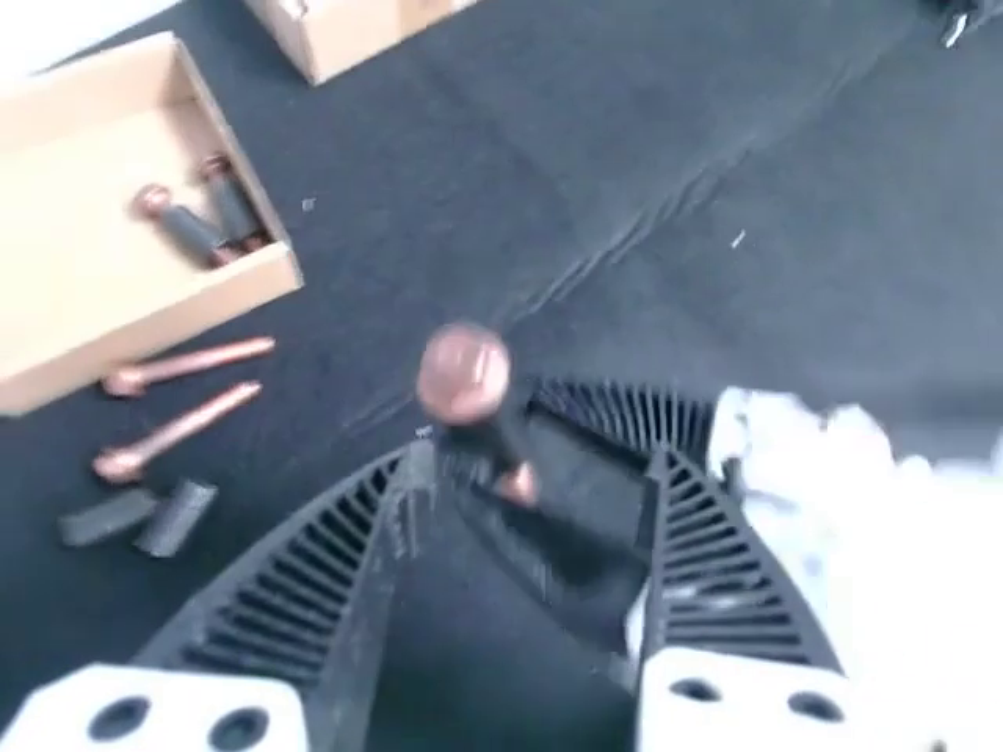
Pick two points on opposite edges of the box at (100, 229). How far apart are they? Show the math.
Actual size ≈ 16.4 cm
Opposite edges: (31, 78), (156, 351)
Size in pixels = sqrt((156 - 31)^2 + (351 - 78)^2) = 300 px
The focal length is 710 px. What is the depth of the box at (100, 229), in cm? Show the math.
Distance from the camera = focal length * actual size / size in pixels = 710 * 16.4 / 300 = 38.8 cm
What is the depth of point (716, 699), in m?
0.075
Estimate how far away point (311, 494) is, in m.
0.341
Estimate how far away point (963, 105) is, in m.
0.435
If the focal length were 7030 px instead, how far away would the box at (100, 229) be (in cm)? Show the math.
Distance from the camera = focal length * actual size / size in pixels = 7030 * 16.4 / 300 = 384.3 cm
